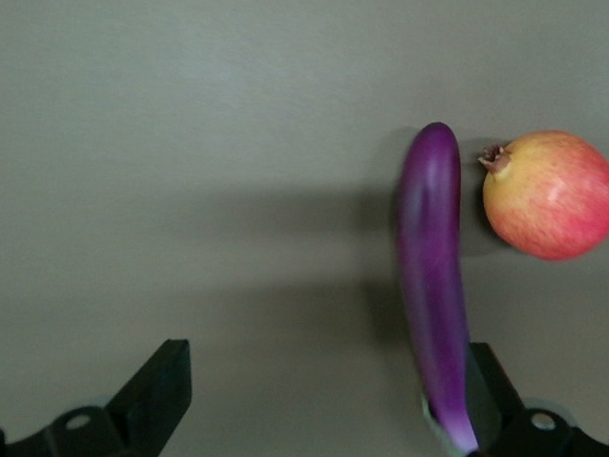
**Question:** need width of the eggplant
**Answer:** Maybe 1.5 inches.

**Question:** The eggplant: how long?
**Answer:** I make the eggplant about 7.9 inches.

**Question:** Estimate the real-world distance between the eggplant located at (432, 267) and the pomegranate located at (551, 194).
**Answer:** Straight line: 3.3 inches.

